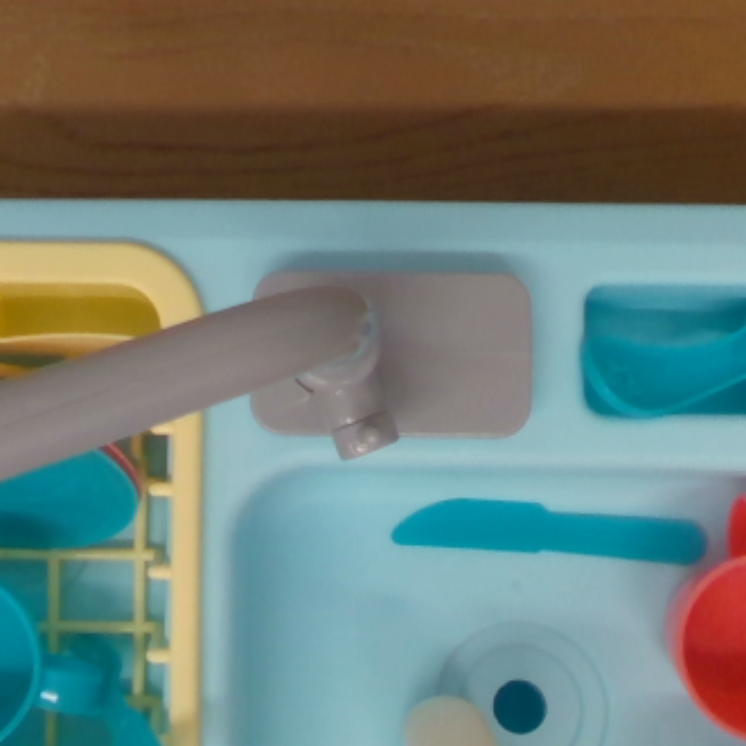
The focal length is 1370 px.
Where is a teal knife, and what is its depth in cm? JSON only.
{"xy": [551, 533], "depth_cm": 48.0}
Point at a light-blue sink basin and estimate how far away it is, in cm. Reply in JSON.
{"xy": [303, 693], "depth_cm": 48.2}
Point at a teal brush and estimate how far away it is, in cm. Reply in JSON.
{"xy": [729, 361], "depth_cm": 43.5}
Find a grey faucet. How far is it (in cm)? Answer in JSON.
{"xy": [10, 422], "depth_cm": 24.7}
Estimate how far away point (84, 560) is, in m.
0.484
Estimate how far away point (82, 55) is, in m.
0.543
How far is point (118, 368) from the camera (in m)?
0.256
